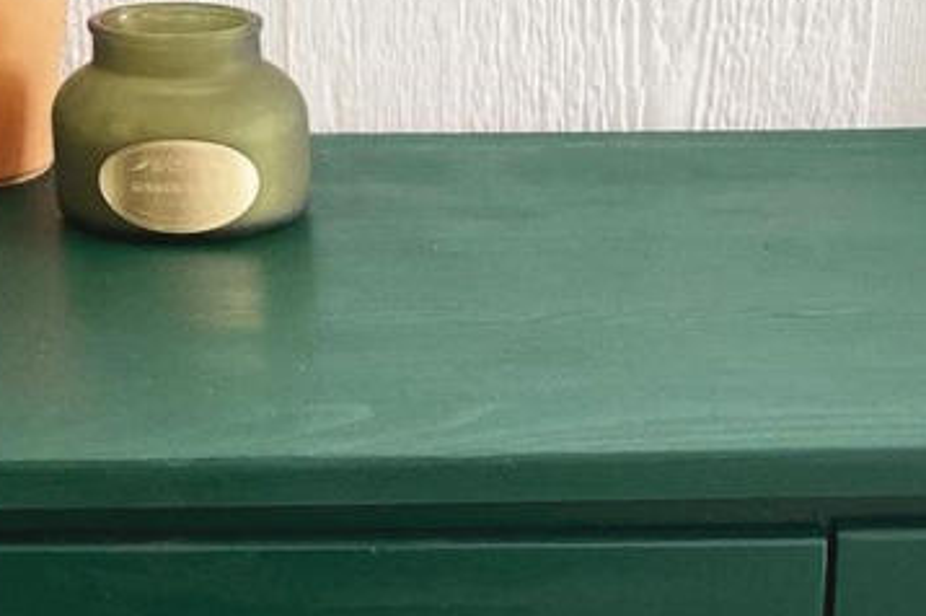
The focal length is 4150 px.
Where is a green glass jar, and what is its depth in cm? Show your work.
Location: (182, 125)
Edges: (55, 91), (306, 164)
Size in the image = √((306 - 55)² + (164 - 91)²) = 261 px
True size ≈ 11.8 cm
Depth = focal length · true size / size in the image = 4150 · 11.8 / 261 = 187.6 cm
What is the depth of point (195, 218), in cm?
188.8
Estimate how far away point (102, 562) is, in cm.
168.0
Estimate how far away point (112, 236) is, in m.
1.904
